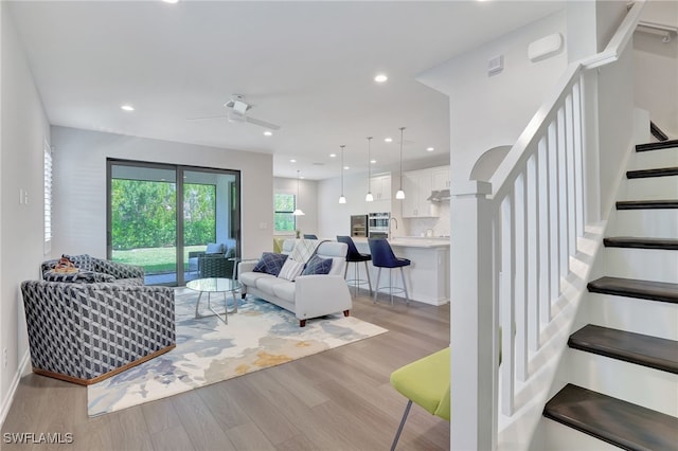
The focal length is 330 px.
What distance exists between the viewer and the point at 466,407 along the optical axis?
3.33 ft

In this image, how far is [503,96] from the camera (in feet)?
8.99

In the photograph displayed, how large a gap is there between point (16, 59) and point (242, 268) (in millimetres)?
3463

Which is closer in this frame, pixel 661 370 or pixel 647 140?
pixel 661 370

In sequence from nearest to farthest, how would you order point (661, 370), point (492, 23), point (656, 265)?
1. point (661, 370)
2. point (656, 265)
3. point (492, 23)

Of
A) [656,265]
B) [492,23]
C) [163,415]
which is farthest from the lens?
[492,23]

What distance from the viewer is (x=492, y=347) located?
1.04 m

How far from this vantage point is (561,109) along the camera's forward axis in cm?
149

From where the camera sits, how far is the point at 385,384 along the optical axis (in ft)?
8.18

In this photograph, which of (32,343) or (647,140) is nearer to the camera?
(647,140)

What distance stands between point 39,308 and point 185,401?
1.38m

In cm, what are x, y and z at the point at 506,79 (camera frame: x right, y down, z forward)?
(138, -120, 272)

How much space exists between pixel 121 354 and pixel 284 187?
26.4 feet

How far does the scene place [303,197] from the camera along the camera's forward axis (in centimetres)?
1077

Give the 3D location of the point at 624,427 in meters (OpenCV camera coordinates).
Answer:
(0.91, 0.65, 1.06)

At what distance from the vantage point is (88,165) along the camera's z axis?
5.23 meters

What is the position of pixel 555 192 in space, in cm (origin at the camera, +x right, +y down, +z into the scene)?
(95, -15, 145)

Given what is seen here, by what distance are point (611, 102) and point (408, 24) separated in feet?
4.81

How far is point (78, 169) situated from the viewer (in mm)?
5148

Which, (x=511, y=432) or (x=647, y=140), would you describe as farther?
(x=647, y=140)

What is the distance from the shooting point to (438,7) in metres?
2.32

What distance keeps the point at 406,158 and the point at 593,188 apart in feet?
20.1

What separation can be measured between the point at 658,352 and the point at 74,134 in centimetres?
683
